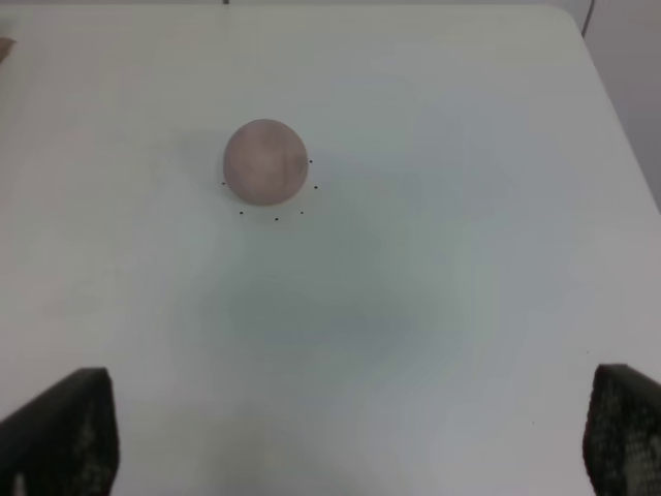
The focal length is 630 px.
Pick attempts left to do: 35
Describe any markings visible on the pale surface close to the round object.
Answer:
There are several small dark dots on the surface beside and below the round object.
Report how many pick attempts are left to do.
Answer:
There are 35 pick attempts left to do.
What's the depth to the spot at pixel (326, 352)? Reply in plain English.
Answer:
The range from the camera to the spot at pixel (326, 352) is 41.9 cm.
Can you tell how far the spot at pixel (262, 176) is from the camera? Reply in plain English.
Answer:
The distance between the lens and the spot at pixel (262, 176) is 47.1 cm.
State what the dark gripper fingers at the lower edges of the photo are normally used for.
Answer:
Grasping and holding objects
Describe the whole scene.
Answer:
A pale, mostly empty surface is seen from above, with a dull pinkish round object resting towards the upper left. Dark, blurry gripper fingers show at the lower left and lower right, and a small part of a brownish object is visible at the top left edge.
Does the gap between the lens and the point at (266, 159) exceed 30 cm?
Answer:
yes
